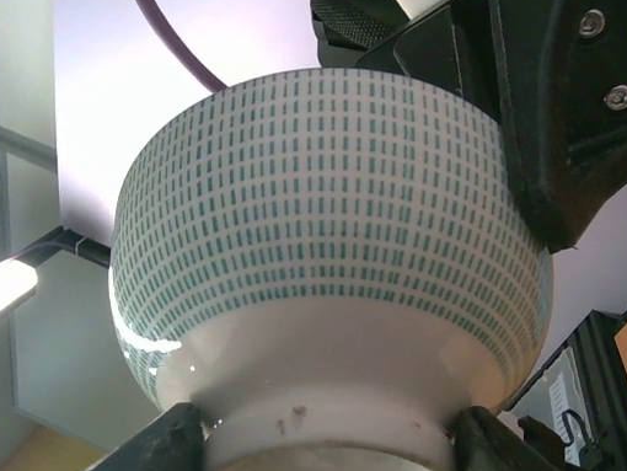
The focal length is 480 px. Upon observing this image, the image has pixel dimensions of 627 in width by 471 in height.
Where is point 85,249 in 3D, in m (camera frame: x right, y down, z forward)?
(-0.434, 0.026, 0.922)

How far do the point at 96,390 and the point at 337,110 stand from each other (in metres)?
1.441

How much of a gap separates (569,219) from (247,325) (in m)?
0.060

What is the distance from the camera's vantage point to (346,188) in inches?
3.00

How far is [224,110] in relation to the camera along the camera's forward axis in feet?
0.282

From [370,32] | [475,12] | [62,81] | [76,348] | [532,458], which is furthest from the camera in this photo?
[76,348]

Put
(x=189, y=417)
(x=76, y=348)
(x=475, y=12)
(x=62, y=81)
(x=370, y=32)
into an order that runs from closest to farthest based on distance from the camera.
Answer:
1. (x=189, y=417)
2. (x=475, y=12)
3. (x=370, y=32)
4. (x=62, y=81)
5. (x=76, y=348)

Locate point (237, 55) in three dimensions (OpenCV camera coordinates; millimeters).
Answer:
(-105, -249, 681)

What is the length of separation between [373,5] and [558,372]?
694 mm

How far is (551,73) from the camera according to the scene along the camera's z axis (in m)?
0.092

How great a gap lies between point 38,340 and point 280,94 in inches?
56.50

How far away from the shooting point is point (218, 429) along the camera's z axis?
82 mm

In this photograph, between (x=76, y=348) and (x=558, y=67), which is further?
(x=76, y=348)

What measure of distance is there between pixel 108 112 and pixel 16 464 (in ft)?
9.082

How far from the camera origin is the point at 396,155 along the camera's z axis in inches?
3.08

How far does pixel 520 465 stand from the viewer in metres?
0.067

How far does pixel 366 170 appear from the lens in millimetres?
77

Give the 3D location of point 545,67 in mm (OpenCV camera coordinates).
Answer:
(45, -33, 93)

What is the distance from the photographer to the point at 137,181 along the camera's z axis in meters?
0.097

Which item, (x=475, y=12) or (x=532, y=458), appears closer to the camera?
(x=532, y=458)

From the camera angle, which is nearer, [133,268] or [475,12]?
[133,268]

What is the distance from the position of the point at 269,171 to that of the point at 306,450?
4.4 centimetres

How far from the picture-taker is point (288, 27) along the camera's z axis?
641 millimetres
